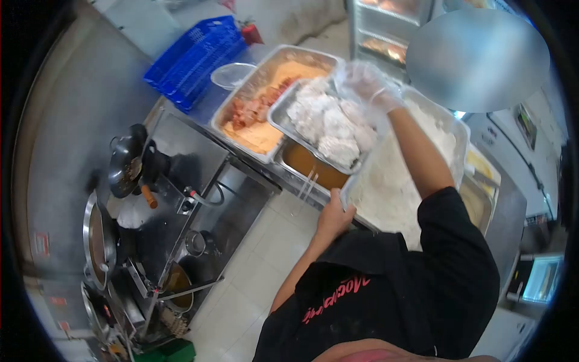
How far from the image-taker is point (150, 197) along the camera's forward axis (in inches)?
21.95

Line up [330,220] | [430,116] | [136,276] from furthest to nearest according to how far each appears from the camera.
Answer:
[136,276] → [430,116] → [330,220]

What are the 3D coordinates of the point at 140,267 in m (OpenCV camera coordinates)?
(-0.902, 0.493, 0.766)

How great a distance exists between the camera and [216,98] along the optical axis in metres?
0.878

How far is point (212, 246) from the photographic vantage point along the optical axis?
4.773 ft

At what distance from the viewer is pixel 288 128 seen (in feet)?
1.807

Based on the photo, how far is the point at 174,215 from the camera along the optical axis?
0.778m

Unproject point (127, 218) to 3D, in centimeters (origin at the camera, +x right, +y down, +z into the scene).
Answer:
(-107.3, 21.3, 85.5)

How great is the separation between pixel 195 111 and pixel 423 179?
3.669 ft

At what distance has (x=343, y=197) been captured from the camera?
47.9cm

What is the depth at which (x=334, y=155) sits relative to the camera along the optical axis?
0.484 meters

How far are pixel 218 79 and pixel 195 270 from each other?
4.848 ft

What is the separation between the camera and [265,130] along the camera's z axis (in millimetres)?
695

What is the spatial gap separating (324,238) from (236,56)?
113.1cm

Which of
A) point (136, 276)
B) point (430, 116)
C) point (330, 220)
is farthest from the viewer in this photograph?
point (136, 276)

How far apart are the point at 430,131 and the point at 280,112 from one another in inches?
23.07

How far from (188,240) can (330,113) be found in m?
1.561

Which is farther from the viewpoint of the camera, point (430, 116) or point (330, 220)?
point (430, 116)

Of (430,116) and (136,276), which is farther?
(136,276)

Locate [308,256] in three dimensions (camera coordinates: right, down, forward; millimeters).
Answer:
(45, 171, 423)

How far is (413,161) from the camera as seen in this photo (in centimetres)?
31.0

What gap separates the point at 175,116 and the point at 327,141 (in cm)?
103.8
